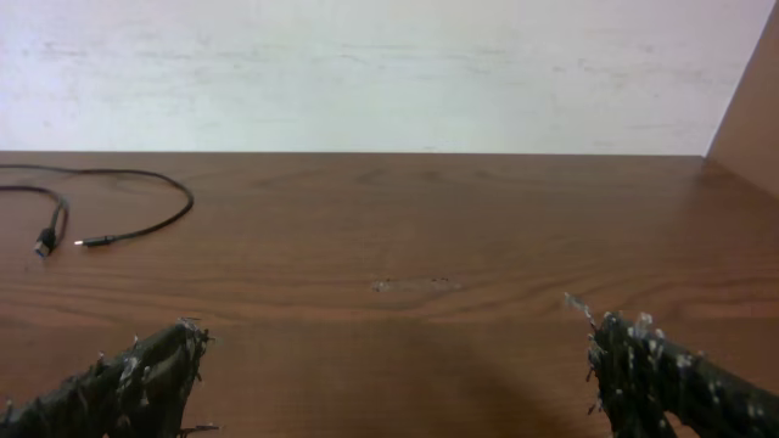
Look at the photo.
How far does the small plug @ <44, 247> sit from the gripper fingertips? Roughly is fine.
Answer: about 0.44 m
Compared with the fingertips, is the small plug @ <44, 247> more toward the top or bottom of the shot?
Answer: top
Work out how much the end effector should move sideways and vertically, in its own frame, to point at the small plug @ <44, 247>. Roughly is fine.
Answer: left by 0.34 m and down by 0.12 m
